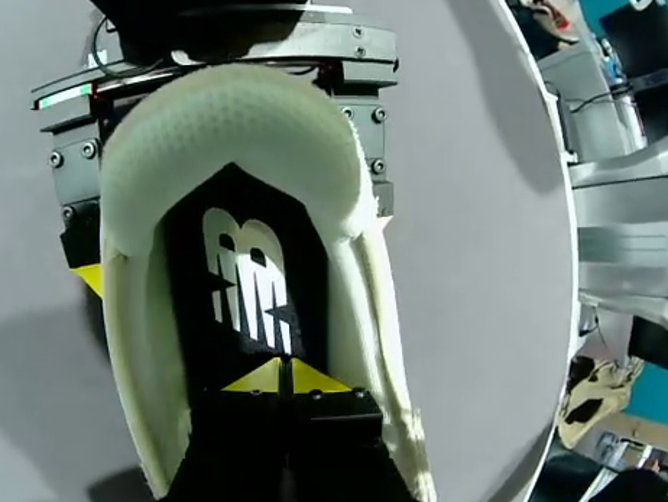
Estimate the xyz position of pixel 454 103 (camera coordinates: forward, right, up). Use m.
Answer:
(0.205, 0.097, 0.113)

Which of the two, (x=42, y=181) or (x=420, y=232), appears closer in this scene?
(x=42, y=181)

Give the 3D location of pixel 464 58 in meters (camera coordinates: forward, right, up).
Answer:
(0.215, 0.122, 0.168)

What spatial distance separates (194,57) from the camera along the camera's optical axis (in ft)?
0.24

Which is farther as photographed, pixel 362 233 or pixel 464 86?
pixel 464 86

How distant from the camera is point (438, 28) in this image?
0.20 m

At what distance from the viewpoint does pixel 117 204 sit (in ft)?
0.14

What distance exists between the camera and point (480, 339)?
0.710 feet

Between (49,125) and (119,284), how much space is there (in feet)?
0.23

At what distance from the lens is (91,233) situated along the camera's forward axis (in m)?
0.08

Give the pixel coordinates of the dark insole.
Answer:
(262, 266)

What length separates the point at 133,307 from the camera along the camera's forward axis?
0.195ft

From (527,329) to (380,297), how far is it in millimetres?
253

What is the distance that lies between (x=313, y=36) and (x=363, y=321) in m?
0.09

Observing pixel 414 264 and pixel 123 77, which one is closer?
pixel 123 77

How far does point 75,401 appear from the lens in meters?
0.11

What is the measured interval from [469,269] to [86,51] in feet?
0.97

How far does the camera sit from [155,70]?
0.07 m
